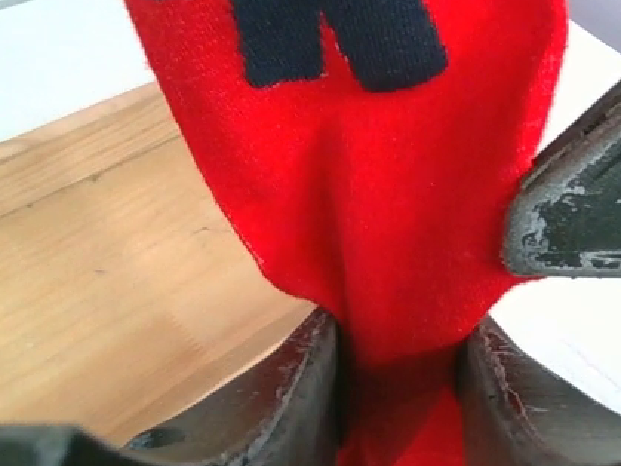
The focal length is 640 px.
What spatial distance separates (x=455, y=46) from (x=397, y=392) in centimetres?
7.0

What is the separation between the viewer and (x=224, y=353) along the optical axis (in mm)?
410

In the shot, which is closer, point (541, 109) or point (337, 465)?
point (541, 109)

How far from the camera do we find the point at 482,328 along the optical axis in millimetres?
117

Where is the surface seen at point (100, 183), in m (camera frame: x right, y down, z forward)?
(-0.148, -0.036, 0.485)

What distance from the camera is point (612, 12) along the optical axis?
67.0 cm

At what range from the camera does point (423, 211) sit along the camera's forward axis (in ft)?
0.382

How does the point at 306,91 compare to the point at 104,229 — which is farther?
the point at 104,229

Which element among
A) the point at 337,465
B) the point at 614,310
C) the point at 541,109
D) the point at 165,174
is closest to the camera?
the point at 541,109

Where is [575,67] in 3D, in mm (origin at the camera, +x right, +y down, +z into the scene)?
(271, -170, 620)

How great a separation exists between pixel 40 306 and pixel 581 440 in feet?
1.333

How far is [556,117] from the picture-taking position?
0.573 m

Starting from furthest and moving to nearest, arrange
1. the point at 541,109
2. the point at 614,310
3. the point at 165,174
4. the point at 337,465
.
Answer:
the point at 165,174 → the point at 614,310 → the point at 337,465 → the point at 541,109

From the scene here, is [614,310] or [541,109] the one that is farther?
[614,310]

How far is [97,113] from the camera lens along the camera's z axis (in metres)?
0.461

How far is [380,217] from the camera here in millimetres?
119

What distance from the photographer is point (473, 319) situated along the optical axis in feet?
0.396

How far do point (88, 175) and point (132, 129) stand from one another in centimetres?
4.6

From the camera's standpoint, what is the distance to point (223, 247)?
0.458 metres

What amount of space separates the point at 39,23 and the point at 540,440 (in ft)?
2.048

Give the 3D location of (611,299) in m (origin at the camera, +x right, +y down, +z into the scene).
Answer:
(0.228, 0.050, 0.455)

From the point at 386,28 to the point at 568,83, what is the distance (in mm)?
568

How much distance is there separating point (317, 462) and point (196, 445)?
31 mm
